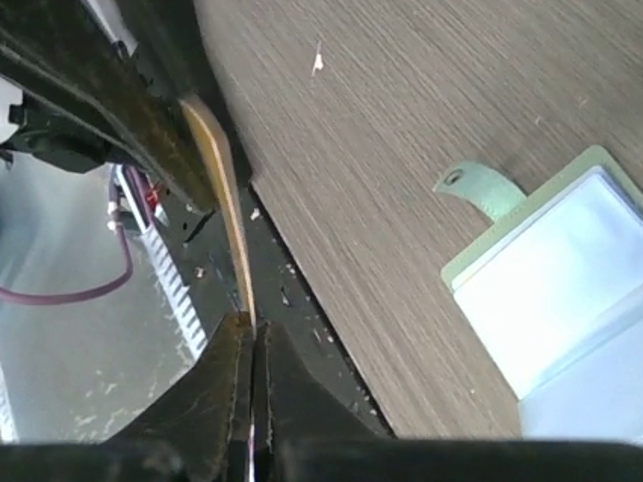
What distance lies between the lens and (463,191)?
1.117ft

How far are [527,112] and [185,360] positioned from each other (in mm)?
323

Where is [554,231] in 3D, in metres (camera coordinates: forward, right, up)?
(0.317, 0.109, 0.004)

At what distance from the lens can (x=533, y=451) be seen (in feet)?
0.113

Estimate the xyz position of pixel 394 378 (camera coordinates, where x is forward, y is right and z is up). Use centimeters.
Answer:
(38.6, 4.2, -8.0)

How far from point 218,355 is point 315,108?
353 millimetres

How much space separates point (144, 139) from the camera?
5.92 inches

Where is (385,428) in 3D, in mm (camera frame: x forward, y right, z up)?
(388, 37, -111)

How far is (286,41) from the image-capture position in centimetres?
46.9

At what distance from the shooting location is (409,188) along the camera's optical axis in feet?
1.275

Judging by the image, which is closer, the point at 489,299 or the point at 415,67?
the point at 489,299

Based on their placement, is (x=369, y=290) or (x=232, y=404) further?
(x=369, y=290)

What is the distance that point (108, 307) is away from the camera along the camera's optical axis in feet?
2.009

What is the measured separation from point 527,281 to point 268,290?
0.644 feet

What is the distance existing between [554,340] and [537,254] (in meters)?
0.041

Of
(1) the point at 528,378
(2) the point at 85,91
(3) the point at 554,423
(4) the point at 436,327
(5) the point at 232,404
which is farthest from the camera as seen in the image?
(4) the point at 436,327

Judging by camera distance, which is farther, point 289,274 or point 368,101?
point 289,274

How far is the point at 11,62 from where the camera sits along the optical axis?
0.544 feet

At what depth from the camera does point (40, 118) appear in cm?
43.9

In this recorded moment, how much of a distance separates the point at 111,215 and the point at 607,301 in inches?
18.00

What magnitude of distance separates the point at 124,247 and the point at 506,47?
0.377 meters

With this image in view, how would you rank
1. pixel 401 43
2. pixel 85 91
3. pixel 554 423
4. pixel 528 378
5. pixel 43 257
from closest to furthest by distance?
1. pixel 85 91
2. pixel 554 423
3. pixel 528 378
4. pixel 401 43
5. pixel 43 257

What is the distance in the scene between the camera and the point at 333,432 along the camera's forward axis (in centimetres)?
8.5
